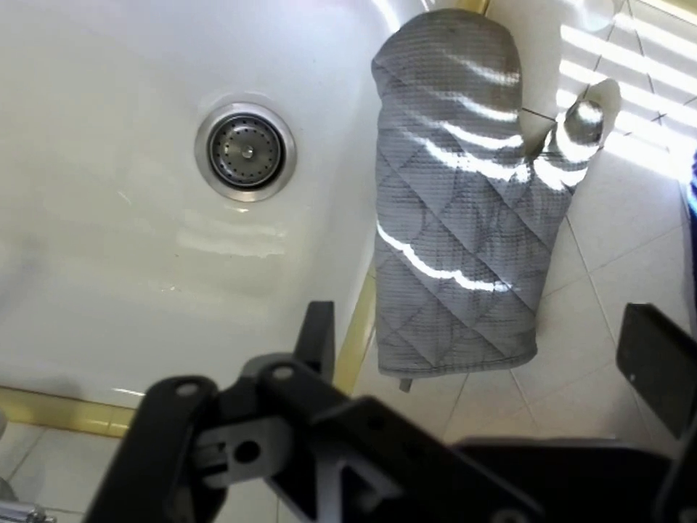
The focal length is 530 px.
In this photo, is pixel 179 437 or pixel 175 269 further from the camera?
pixel 175 269

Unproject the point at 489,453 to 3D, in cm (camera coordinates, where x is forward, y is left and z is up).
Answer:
(9.3, -2.5, -3.4)

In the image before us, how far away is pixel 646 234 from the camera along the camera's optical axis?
49.3cm

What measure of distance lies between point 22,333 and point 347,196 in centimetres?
37.6

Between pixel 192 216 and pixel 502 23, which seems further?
pixel 192 216

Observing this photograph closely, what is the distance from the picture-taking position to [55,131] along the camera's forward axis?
599 mm

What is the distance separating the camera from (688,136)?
0.46 metres

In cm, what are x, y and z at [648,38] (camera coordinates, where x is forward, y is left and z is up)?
(43.3, -25.0, 18.6)

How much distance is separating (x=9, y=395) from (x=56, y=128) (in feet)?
0.93

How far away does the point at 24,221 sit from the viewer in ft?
2.06

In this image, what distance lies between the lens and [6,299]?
60.9 cm

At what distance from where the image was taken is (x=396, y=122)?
0.41 meters

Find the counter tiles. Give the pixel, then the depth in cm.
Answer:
(603, 276), 50.7 cm

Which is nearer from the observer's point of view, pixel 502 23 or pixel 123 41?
pixel 502 23

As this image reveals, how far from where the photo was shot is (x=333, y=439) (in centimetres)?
8.9

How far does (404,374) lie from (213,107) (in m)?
0.36

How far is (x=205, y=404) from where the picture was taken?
10.4cm

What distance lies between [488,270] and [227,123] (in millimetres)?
342
